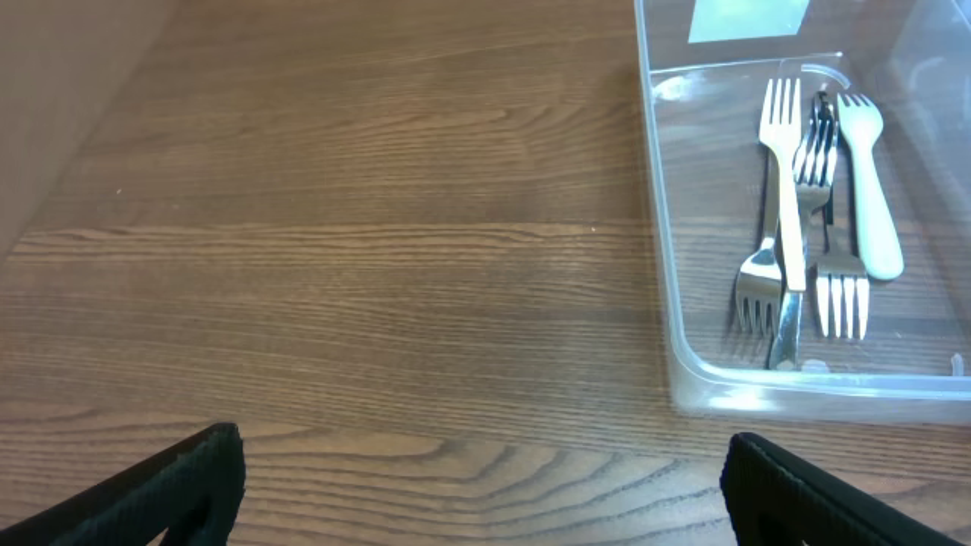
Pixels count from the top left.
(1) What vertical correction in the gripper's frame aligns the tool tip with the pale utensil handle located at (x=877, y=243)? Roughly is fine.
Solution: 4 cm down.
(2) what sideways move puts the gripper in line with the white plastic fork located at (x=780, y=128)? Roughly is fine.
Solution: 22 cm to the right.
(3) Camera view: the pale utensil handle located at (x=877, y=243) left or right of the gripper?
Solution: Right.
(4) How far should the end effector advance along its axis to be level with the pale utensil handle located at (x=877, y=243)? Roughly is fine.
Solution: Roughly 21 cm.
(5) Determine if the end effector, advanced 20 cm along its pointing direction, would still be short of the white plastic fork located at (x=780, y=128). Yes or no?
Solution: Yes.
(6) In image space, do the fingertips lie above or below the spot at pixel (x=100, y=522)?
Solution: Above.
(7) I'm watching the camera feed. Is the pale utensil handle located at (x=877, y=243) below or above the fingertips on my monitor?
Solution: Above.
